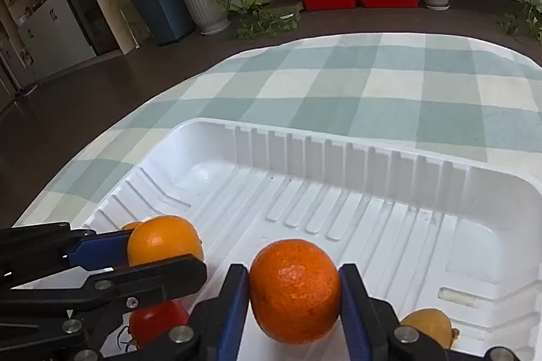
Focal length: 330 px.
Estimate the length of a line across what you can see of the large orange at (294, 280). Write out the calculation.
Actual size ~ 3.6 cm
Edge pixels: (293, 239), (297, 344)
Apparent size = sqrt((297 - 293)**2 + (344 - 239)**2) = 105 px
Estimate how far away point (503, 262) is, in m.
0.14
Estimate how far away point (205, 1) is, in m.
1.93
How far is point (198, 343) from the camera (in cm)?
7.2
